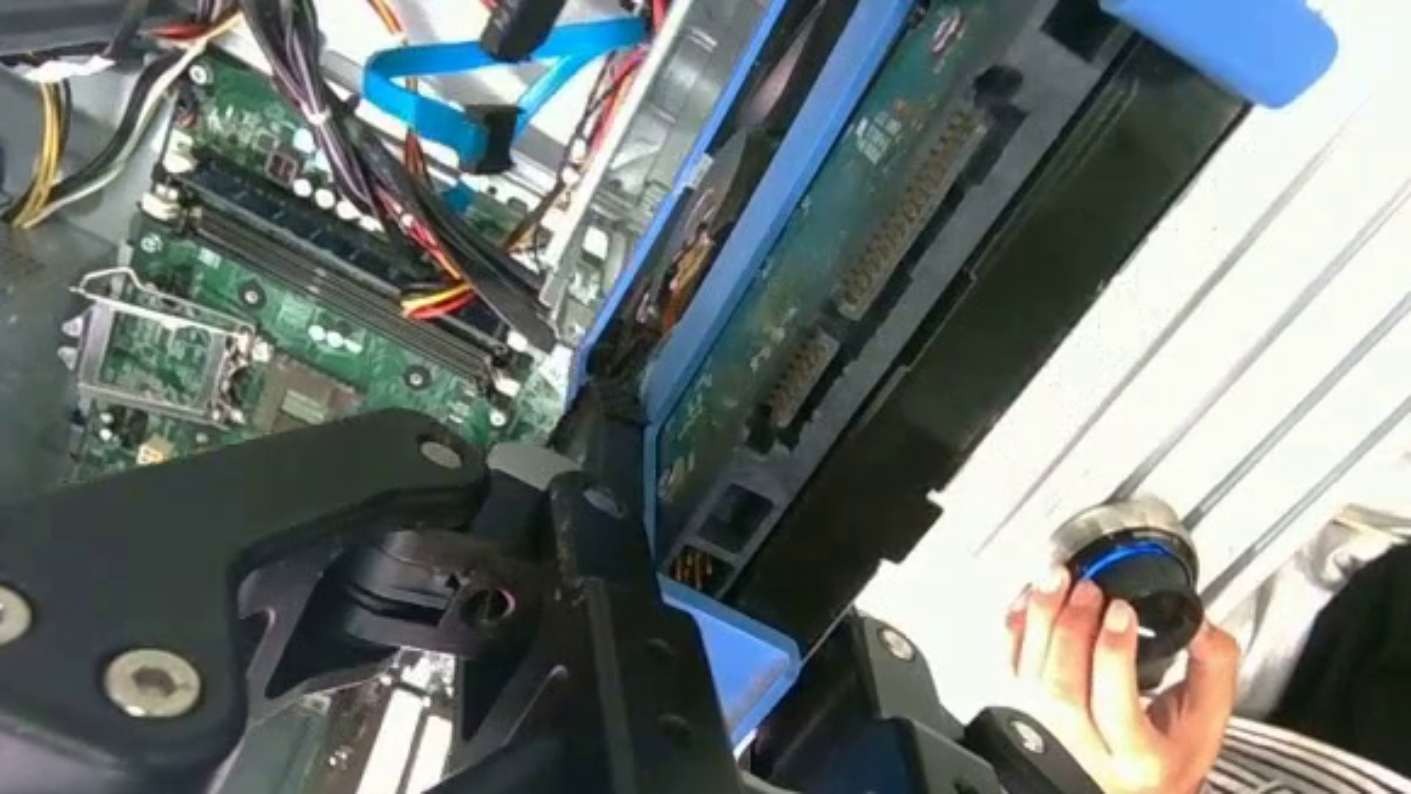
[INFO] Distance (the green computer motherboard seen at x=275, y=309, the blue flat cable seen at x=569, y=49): 192 mm
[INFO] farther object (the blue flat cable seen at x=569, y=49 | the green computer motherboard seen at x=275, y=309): the green computer motherboard
